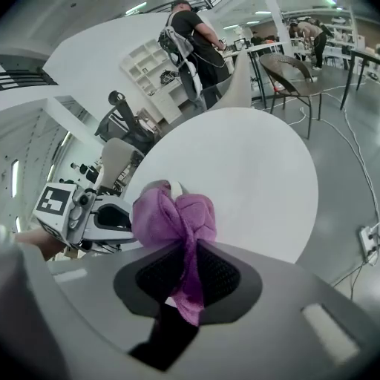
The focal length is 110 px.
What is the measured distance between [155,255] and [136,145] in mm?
1841

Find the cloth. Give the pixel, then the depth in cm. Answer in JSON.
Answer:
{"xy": [173, 216], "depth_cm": 11.1}

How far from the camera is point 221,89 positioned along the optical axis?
594 mm

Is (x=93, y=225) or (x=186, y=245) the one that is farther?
(x=93, y=225)

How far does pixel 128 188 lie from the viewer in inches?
14.63

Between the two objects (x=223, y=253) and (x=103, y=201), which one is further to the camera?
(x=103, y=201)

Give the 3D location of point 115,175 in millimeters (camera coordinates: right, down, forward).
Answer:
(-705, -128, 958)

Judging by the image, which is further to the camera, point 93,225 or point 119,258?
point 93,225

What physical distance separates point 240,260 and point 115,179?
1188 millimetres

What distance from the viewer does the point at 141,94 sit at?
2.33m

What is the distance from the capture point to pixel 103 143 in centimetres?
218.4

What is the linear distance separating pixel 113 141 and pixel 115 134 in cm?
136.6

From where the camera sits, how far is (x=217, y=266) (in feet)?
0.25

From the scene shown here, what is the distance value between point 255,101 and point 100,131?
8.974ft

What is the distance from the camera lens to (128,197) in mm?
347

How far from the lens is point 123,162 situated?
34.50 inches

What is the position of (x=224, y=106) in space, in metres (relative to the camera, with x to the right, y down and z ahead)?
(0.132, -0.317, 0.361)

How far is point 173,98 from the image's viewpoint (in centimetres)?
248.1
